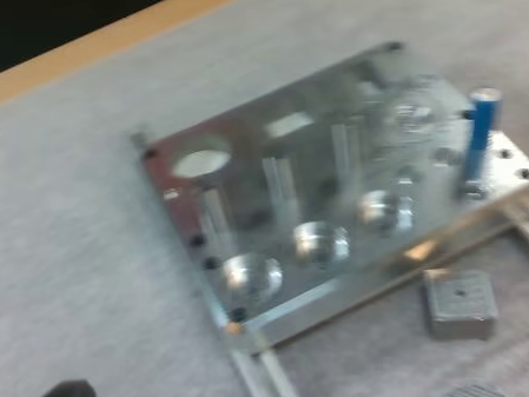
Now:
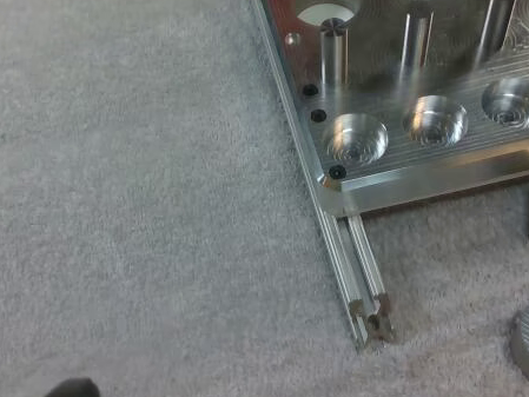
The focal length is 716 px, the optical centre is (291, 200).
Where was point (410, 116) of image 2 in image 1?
[296, 244]
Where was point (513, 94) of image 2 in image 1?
[382, 204]
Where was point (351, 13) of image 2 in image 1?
[223, 158]
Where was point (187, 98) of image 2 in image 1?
[88, 265]
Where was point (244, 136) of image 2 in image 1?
[149, 291]
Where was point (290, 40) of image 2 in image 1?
[173, 195]
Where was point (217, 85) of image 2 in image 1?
[114, 246]
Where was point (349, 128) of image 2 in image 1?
[243, 269]
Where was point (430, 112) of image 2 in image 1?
[313, 236]
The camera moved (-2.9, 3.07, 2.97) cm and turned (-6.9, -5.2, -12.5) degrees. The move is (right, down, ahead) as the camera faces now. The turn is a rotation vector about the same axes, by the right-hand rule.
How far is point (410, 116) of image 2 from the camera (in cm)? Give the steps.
Match in image 1: (296, 244)
Lens distortion: small
Corrected for the turn = (296, 244) rotated by (6.9, 5.2, 12.5) degrees = (360, 165)
Disparity in x = 360 - 410 = -50 px
Pixels from centre = 360 - 291 = 69 px
Depth = (focal length × move right - pixels from centre × move ahead) / disparity = (716 × (-2.9) - 69 × 2.97) / (-50) = (-2076.4 - 204.93) / (-50) = -2281.33 / (-50) = 45.6 cm
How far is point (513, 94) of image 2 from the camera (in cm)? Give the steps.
Match in image 1: (382, 204)
Lens distortion: small
Corrected for the turn = (382, 204) rotated by (6.9, 5.2, 12.5) degrees = (456, 145)
Disparity in x = 456 - 513 = -57 px
Pixels from centre = 456 - 291 = 165 px
Depth = (focal length × move right - pixels from centre × move ahead) / disparity = (716 × (-2.9) - 165 × 2.97) / (-57) = (-2076.4 - 490.05) / (-57) = -2566.45 / (-57) = 45.0 cm
